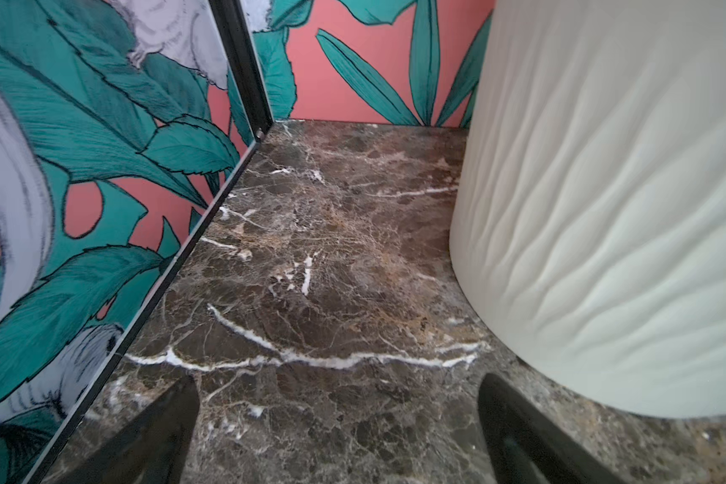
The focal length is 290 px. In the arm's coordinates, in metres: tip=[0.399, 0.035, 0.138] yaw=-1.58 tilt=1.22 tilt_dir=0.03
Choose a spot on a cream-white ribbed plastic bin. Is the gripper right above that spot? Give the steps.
Cream-white ribbed plastic bin: pixel (602, 221)
Going straight down, the gripper lands at: (350, 450)
Gap right in the image ~ 0.108 m
Gap up in the image ~ 0.050 m
Image right, in the arm's axes = (cos(yaw), sin(yaw)) = (cos(-1.58), sin(-1.58)) = (-0.009, -1.000)
Image up, in the arm's axes = (-sin(yaw), cos(yaw)) = (1.000, -0.009)
Move = gap right * image right + gap up * image up = 0.108 * (-0.009, -1.000) + 0.050 * (1.000, -0.009) = (0.049, -0.108) m
Goal = tip + move = (0.399, 0.035) + (0.049, -0.108) = (0.448, -0.073) m
Length of the move = sqrt(0.049**2 + (-0.108)**2) = 0.119 m
Lined up (within 0.02 m)? 0.119 >= 0.02, so no
